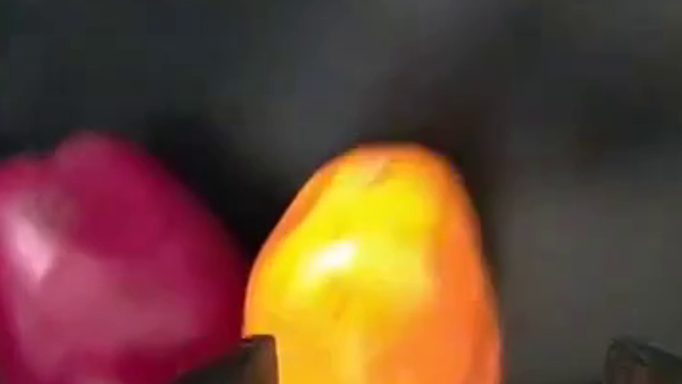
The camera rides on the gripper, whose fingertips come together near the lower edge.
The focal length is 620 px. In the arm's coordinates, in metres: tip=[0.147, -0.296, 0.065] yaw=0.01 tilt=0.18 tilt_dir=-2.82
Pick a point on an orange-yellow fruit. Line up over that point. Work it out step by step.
Orange-yellow fruit: pixel (375, 324)
Where the gripper would land: (473, 225)
Error right in the picture ≈ -0.021 m
Error up in the picture ≈ -0.011 m
Picture right, in the arm's axes = (cos(yaw), sin(yaw)) = (cos(0.01), sin(0.01)) = (1.000, 0.010)
Picture up, in the arm's axes = (-sin(yaw), cos(yaw)) = (-0.010, 1.000)
Move = error right × picture right + error up × picture up = -0.021 × (1.000, 0.010) + (-0.011) × (-0.010, 1.000) = (-0.021, -0.011) m
Target = tip + move = (0.147, -0.296) + (-0.021, -0.011) = (0.126, -0.307) m
Length of the move = √((-0.021)² + (-0.011)²) = 0.024 m
Lined up before the move (within 0.02 m)? 0.024 ≥ 0.02, so no
